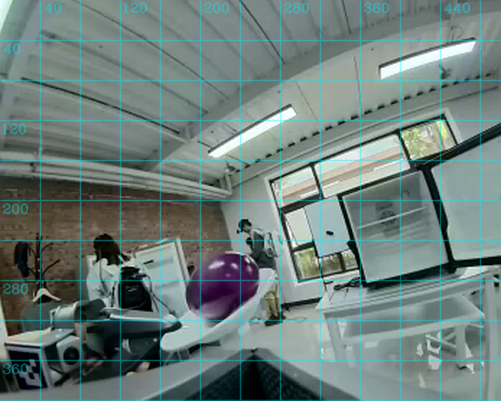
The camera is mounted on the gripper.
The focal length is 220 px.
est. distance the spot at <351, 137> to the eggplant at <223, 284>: 4.2 m
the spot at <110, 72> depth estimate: 1.7 m
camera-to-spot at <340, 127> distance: 3.8 m
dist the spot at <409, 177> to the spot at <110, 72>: 2.4 m
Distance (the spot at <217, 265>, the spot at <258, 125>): 2.6 m
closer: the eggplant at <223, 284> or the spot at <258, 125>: the eggplant at <223, 284>
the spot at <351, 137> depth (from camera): 3.8 m
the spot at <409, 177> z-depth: 0.9 m
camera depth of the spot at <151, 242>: 3.0 m
